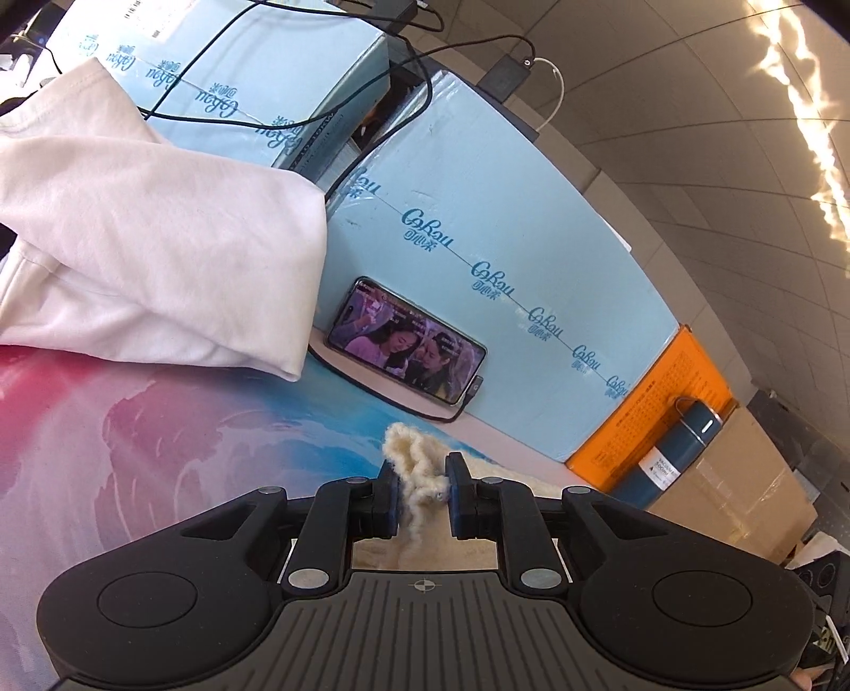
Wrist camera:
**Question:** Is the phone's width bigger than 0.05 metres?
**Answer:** yes

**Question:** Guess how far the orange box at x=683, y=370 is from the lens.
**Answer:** roughly 0.540 metres

